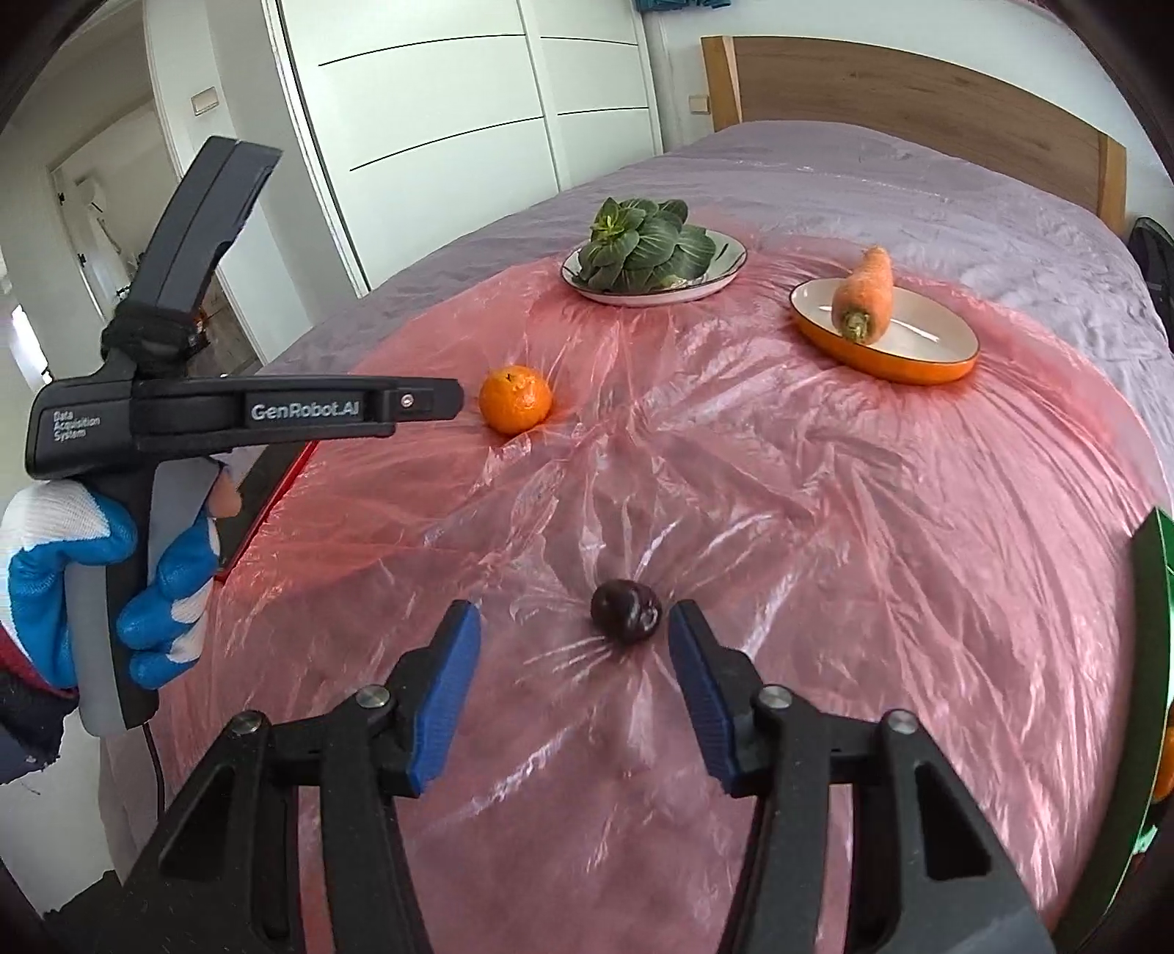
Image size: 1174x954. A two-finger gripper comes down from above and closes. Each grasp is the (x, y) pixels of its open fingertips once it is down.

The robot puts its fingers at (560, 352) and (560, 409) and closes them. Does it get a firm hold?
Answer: No

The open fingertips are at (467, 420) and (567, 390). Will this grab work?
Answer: Yes

